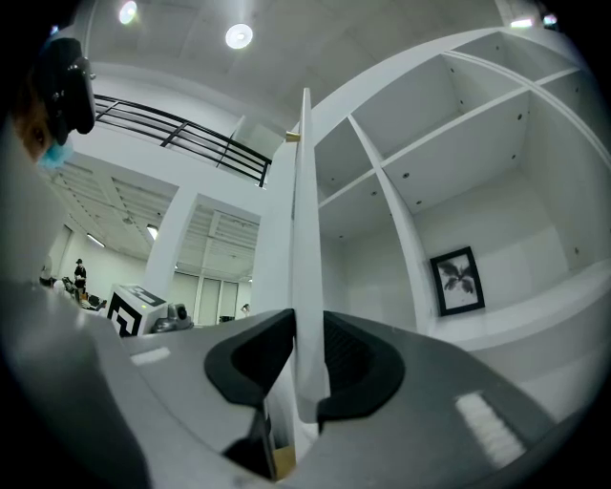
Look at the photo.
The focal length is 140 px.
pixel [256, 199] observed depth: 172 centimetres
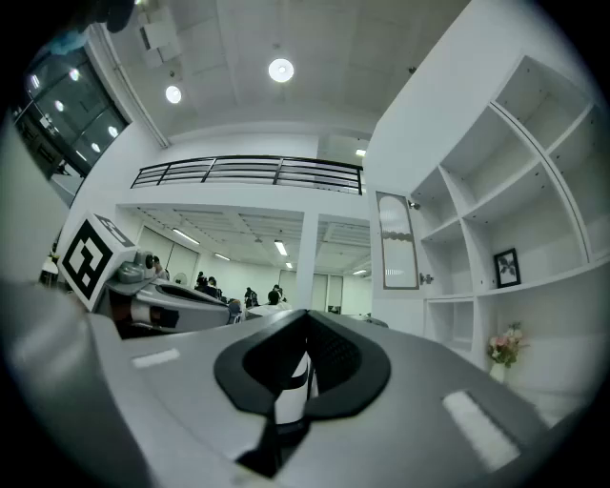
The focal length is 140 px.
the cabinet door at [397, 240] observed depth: 68 centimetres
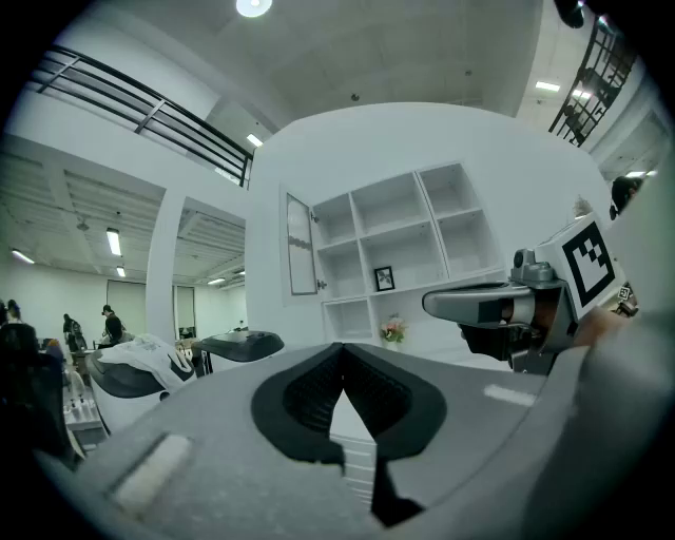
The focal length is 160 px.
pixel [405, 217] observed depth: 100 centimetres
